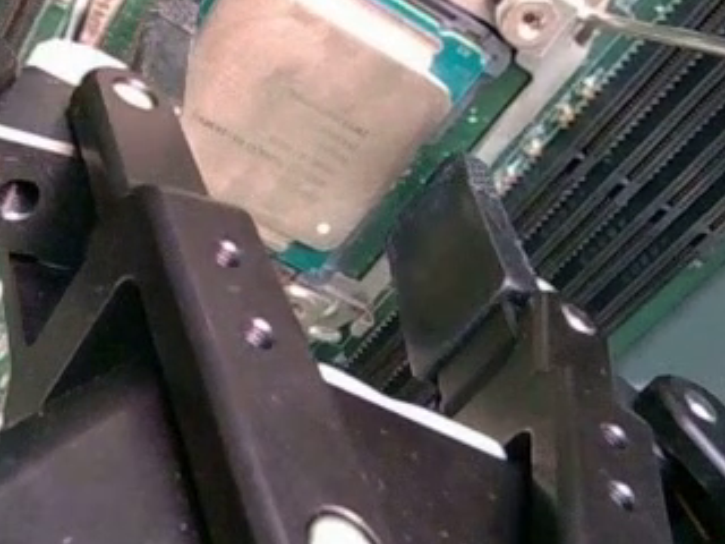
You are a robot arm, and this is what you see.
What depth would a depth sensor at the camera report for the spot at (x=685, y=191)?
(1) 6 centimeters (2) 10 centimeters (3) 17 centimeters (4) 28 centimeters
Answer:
3
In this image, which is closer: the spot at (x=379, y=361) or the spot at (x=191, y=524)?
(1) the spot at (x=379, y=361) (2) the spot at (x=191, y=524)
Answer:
2
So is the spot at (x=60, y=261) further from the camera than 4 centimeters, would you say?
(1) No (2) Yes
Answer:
2
